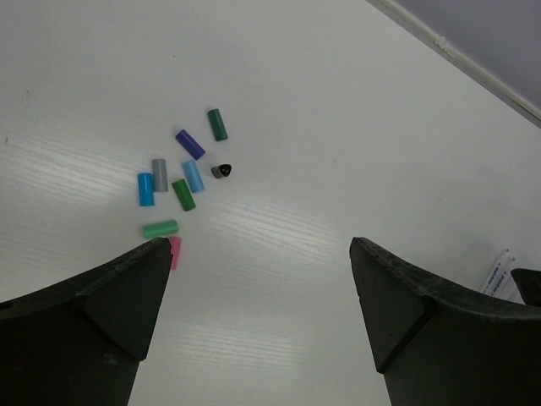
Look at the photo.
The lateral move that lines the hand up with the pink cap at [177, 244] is 0.08 metres left.
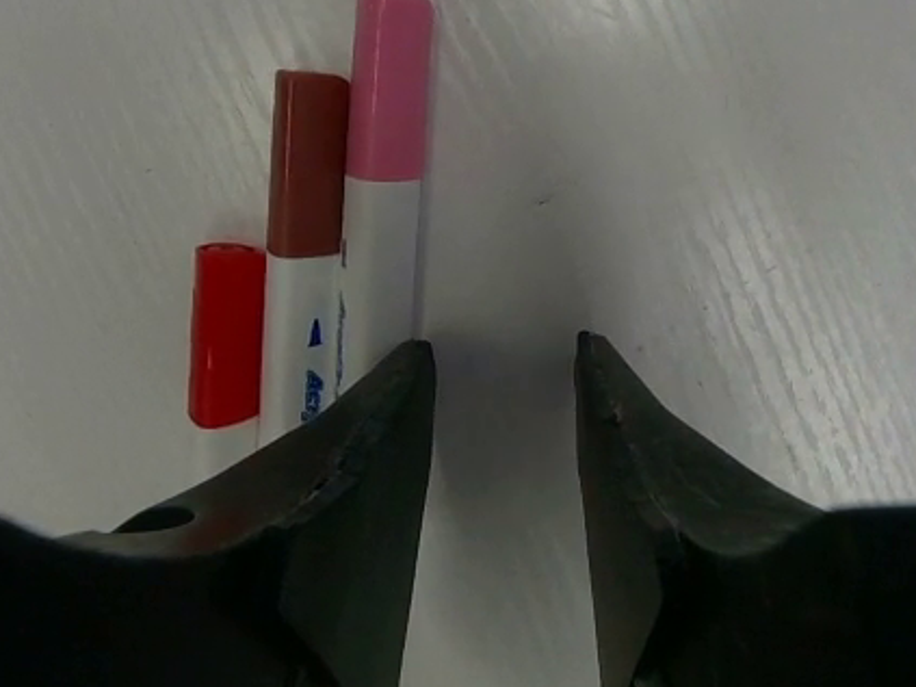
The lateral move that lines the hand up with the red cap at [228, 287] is 0.05 metres left.
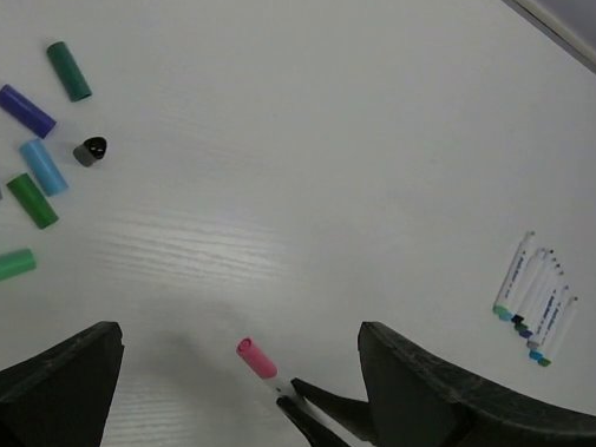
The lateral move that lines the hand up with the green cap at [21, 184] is 0.12 metres left.
